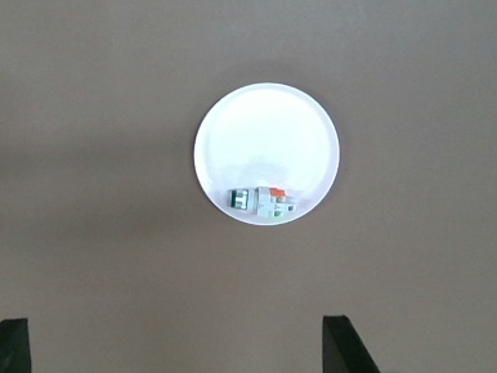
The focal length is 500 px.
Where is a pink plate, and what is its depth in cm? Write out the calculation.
Location: (265, 136)
Edges: (223, 96), (310, 212)
Apparent size = √((310 - 223)² + (212 - 96)²) = 145 px
Real size ≈ 18.7 cm
Distance = focal length × real size / apparent size = 500 × 18.7 / 145 = 64.5 cm
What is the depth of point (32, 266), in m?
0.693
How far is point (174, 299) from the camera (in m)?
0.693
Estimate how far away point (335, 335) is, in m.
0.140
